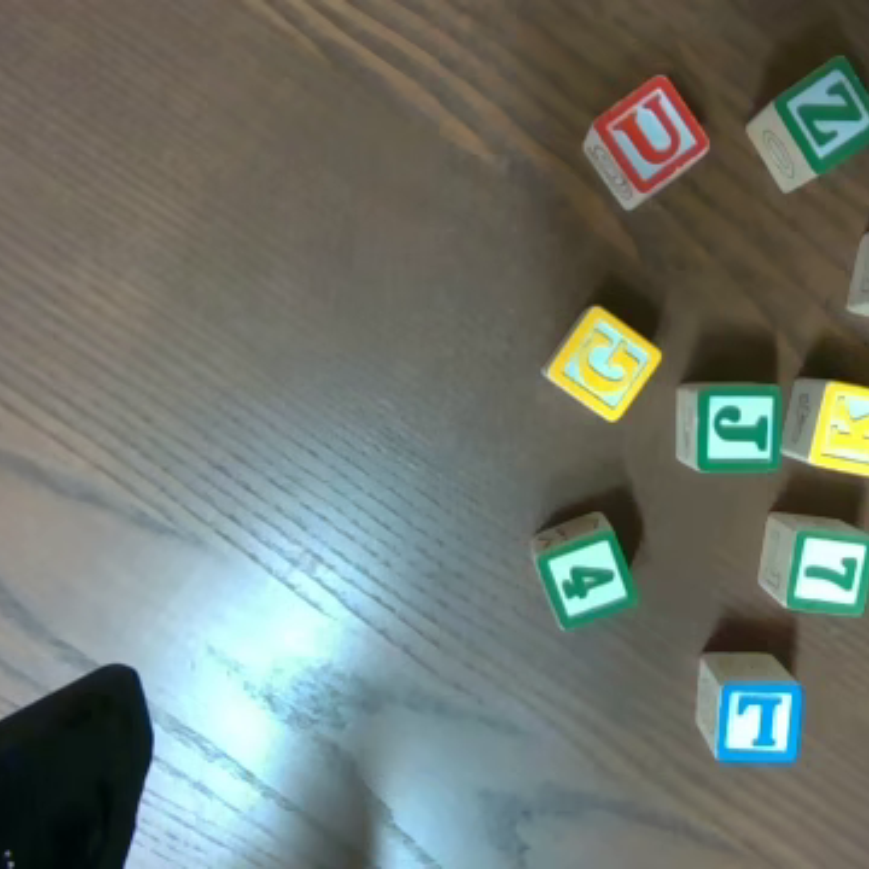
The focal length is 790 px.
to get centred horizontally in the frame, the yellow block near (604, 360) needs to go left.
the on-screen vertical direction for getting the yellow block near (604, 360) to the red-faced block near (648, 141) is up
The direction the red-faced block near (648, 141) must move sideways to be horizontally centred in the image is left.
